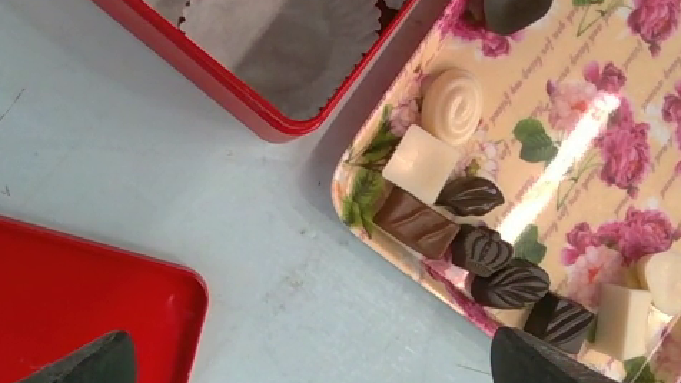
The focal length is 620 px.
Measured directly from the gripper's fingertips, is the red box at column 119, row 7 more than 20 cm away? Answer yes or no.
No.
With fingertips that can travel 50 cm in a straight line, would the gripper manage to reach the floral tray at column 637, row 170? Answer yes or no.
Yes.
